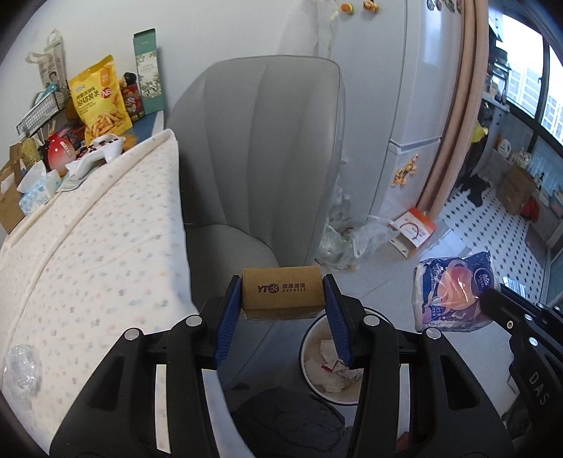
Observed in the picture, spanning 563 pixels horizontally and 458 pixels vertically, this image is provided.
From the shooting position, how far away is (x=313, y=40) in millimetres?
716

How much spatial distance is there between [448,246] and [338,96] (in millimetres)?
1271

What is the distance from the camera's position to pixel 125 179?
31.1cm

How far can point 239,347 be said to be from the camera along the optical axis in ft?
1.291

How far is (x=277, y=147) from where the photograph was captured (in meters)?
0.405

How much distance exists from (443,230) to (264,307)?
4.927ft

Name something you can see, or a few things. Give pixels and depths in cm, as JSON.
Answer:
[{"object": "grey padded armchair", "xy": [260, 148], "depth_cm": 44.0}]

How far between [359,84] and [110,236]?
2.997ft

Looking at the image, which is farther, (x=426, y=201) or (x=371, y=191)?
(x=426, y=201)

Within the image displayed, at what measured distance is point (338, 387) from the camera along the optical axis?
0.502 metres

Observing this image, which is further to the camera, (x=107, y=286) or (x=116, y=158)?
(x=116, y=158)

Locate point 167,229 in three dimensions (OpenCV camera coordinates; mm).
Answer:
(-136, 5, 233)

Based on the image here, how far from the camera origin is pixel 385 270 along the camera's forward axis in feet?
3.217

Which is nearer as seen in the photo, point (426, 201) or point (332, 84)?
point (332, 84)

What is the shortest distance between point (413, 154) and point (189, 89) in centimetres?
85.3

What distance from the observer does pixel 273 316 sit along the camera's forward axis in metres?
0.120

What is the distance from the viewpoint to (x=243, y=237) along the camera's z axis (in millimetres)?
594

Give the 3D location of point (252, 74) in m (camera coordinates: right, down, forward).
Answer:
(-0.066, -0.338, 0.398)
